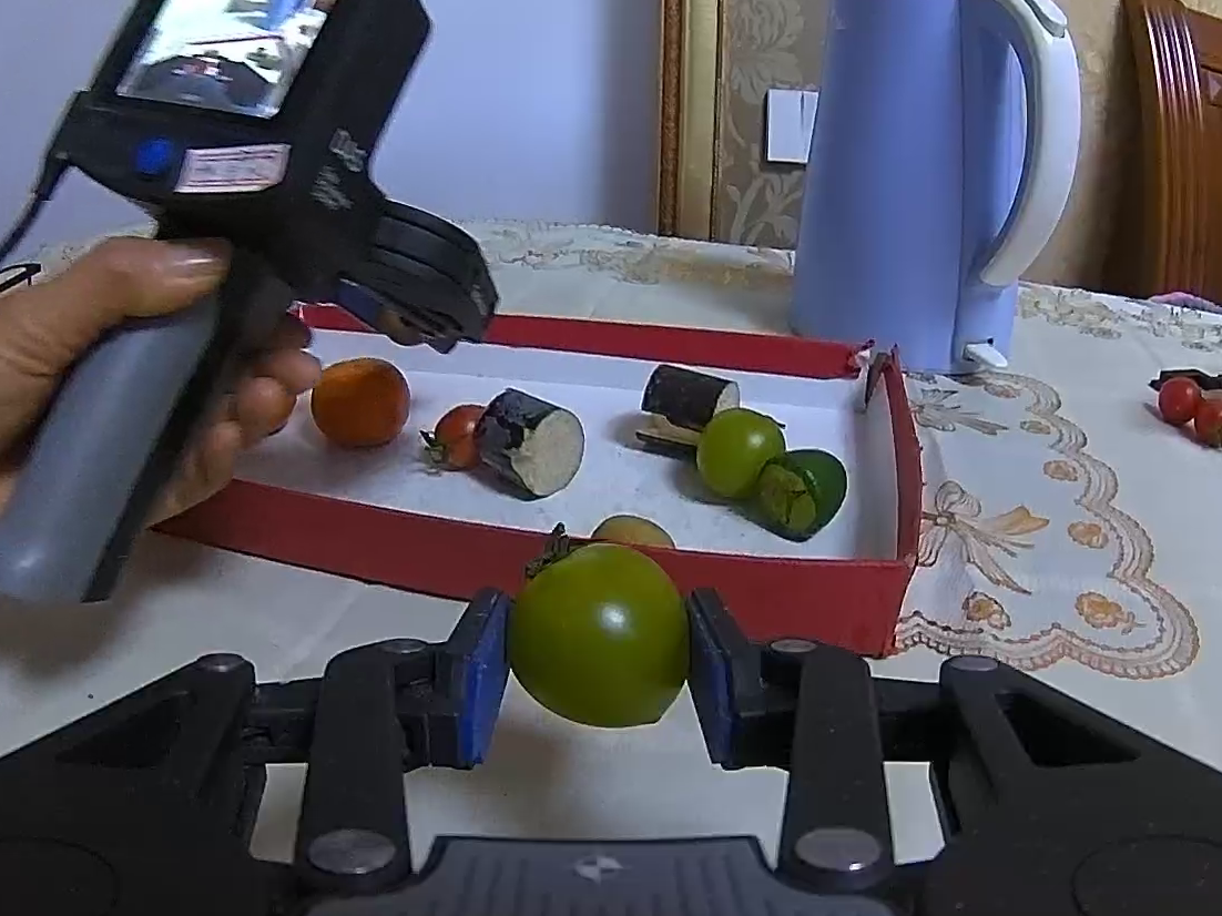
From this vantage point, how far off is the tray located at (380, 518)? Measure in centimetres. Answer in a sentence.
From the lens, the tray located at (380, 518) is about 25.4 centimetres away.
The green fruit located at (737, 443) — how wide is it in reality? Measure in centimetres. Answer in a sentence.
To fit around the green fruit located at (737, 443), the fingers should spread 3.5 centimetres.
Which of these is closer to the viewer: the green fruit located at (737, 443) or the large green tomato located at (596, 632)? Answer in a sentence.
Of the green fruit located at (737, 443) and the large green tomato located at (596, 632), the shallower in depth is the large green tomato.
